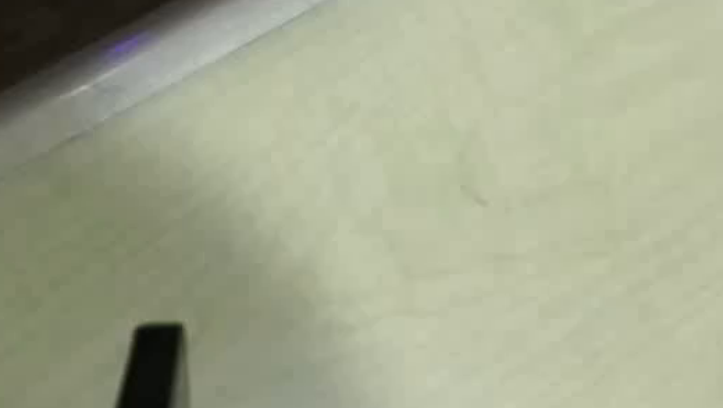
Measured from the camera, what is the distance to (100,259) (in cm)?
36.8

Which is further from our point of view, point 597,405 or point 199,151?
point 597,405

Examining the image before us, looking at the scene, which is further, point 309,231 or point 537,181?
point 537,181

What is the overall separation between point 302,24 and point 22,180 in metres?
0.118

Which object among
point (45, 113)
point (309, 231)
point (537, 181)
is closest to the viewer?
point (45, 113)

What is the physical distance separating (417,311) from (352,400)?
4.3 centimetres

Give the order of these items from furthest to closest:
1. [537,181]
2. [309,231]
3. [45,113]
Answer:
[537,181], [309,231], [45,113]

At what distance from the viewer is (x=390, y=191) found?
1.306 feet

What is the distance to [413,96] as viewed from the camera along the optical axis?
39.9 cm

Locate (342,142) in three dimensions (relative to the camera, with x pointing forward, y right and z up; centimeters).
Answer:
(39.2, -0.8, 2.3)

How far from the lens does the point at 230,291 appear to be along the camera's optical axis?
0.382 m

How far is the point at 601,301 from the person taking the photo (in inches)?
16.72

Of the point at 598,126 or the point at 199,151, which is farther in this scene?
the point at 598,126

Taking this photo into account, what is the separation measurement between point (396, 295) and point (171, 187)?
0.320 ft

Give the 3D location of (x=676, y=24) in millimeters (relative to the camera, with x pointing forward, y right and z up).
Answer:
(429, 126, 72)

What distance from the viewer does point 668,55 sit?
0.428m

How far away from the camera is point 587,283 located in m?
0.422

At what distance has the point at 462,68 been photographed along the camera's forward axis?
404mm

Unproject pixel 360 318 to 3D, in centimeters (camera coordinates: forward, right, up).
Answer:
(39.6, -0.1, -4.5)

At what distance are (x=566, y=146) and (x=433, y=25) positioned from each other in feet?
0.240

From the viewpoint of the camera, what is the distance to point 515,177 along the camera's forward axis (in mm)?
412

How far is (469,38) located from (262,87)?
0.275 ft

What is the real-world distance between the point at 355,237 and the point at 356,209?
0.011m
